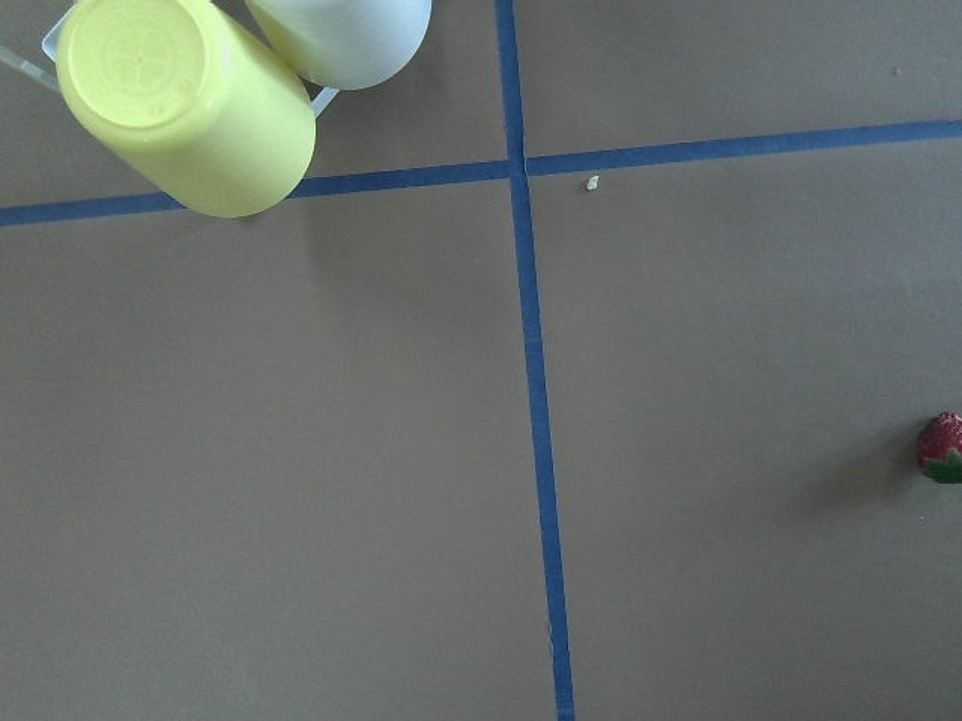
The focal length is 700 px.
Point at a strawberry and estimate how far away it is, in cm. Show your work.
Position in the image: (940, 442)
Opposite edges: (939, 415), (939, 481)
Span in pixels = 481 - 415 = 66 px
Actual span ≈ 3.5 cm
Distance = focal length × actual span / span in pixels = 700 × 3.5 / 66 = 37.1 cm
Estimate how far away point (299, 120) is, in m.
0.278
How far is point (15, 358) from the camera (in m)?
0.379
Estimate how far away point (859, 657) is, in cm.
38.3
